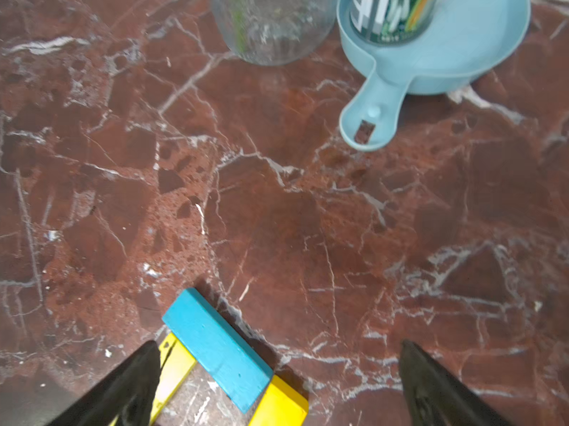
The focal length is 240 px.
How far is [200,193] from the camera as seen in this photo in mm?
219

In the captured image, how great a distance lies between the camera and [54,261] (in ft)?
0.733

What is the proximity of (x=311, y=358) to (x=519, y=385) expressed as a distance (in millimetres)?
137

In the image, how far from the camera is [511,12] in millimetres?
202

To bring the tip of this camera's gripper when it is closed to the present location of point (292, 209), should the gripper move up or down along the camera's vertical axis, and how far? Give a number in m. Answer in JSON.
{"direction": "up", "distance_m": 0.054}

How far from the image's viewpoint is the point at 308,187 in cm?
20.8

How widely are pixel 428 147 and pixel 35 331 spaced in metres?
0.378

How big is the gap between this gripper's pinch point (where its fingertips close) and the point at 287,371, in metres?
0.106

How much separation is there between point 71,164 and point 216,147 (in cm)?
15.8

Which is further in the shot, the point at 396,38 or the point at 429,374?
the point at 396,38

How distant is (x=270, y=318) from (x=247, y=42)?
23.2 cm

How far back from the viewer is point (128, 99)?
251 millimetres

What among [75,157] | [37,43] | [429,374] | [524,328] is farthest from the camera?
[37,43]

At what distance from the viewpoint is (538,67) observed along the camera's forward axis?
0.204 metres

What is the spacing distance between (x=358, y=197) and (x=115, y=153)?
24.1 cm

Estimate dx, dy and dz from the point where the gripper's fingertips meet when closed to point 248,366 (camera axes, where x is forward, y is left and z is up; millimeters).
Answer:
(76, 24, -52)

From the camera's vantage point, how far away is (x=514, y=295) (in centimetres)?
17.4

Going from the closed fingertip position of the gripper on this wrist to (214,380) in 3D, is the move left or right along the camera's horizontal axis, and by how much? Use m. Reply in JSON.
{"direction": "left", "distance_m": 0.053}

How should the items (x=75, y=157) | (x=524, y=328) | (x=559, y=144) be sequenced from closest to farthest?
(x=524, y=328) → (x=559, y=144) → (x=75, y=157)

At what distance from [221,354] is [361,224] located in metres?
0.142

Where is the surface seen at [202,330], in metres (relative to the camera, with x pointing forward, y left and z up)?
(0.180, 0.063, -0.083)

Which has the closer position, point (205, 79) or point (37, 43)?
point (205, 79)

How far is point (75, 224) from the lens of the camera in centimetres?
22.9

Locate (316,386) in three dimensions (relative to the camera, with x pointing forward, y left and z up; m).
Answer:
(0.177, -0.023, -0.119)

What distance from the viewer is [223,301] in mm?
197

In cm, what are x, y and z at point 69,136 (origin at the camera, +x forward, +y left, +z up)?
(25.1, 23.1, 7.7)
